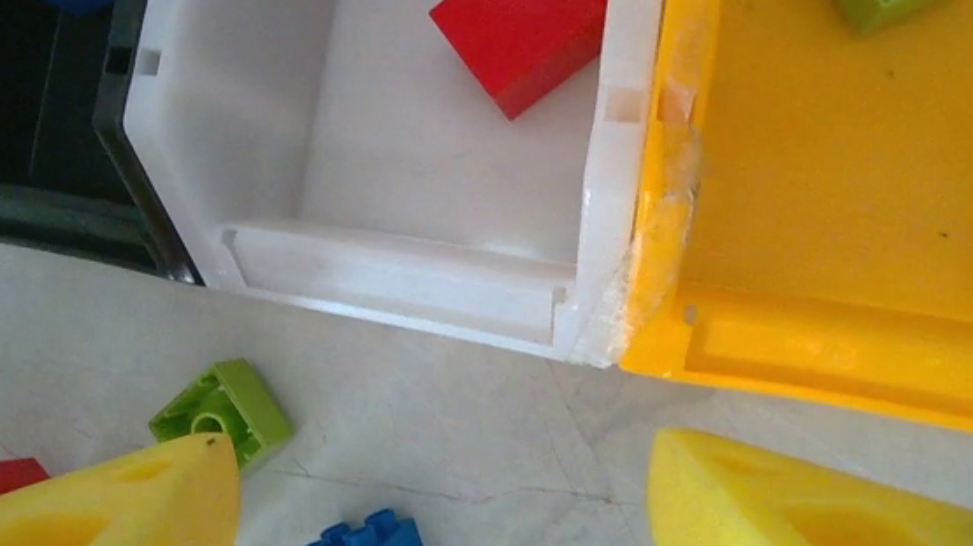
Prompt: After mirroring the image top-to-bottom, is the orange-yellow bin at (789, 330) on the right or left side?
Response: Right

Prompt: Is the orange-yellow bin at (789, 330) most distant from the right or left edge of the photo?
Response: Left

